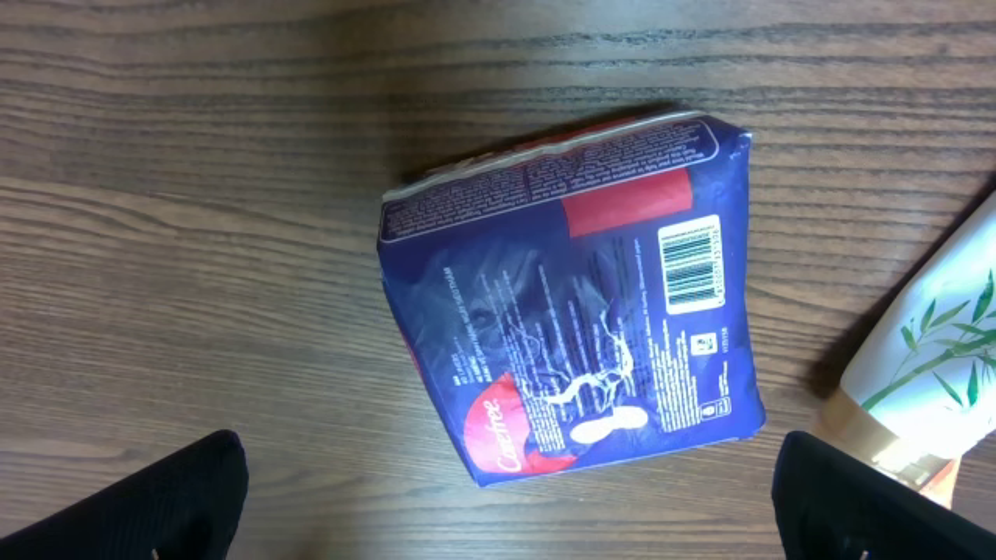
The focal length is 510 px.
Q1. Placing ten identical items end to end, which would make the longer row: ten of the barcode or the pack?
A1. the pack

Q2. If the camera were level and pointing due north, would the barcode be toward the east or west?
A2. east

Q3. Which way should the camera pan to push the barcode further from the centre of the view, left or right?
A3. left

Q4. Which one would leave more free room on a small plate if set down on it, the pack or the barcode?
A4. the barcode

